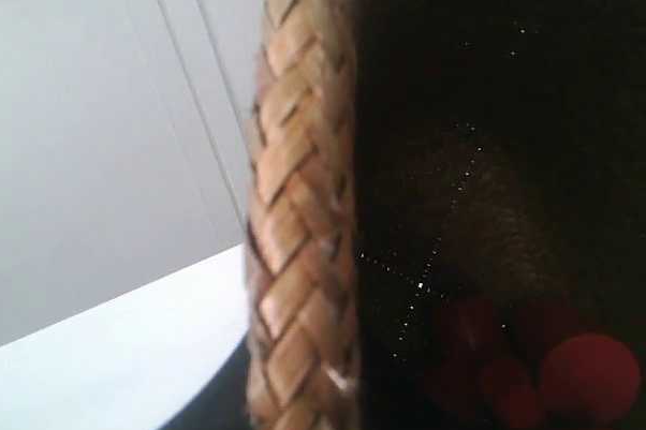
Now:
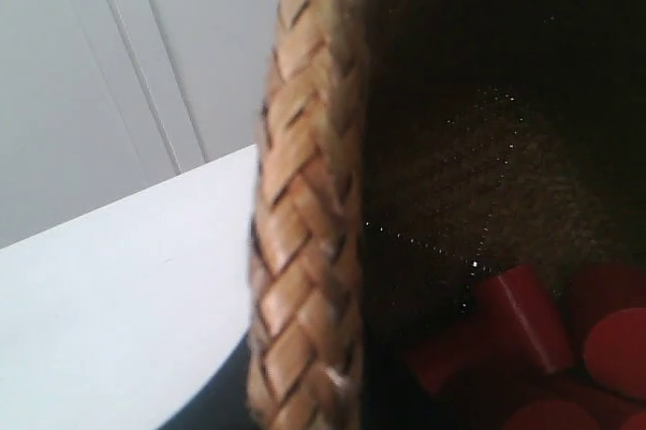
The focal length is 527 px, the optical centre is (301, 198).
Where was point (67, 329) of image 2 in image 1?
[141, 387]
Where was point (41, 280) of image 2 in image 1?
[120, 339]
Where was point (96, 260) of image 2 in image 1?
[168, 322]
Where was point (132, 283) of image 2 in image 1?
[199, 346]
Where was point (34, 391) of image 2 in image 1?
out of view
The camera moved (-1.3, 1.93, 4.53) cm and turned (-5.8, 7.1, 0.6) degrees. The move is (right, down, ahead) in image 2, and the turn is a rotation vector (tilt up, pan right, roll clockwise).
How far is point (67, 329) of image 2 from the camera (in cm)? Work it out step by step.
In image 1: (141, 387)
Lens distortion: small
Without the rotation = (141, 387) rotated by (5.8, -7.1, -0.6) degrees = (75, 338)
Parallax in y = 338 − 329 = 9 px, too small to triangulate
Depth ≈ 48.4 cm
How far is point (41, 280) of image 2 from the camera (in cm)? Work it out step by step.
In image 1: (120, 339)
Lens distortion: small
Without the rotation = (120, 339) rotated by (5.8, -7.1, -0.6) degrees = (50, 291)
Parallax in y = 291 − 280 = 11 px
Pixels from centre = 291 − 198 = 93 px
Depth = (focal length × move down − pixels from centre × move ahead) / parallax = (527 × 1.93 − 93 × 4.53) / 11 = (1017.11 − 421.29) / 11 = 595.82 / 11 = 54.2 cm
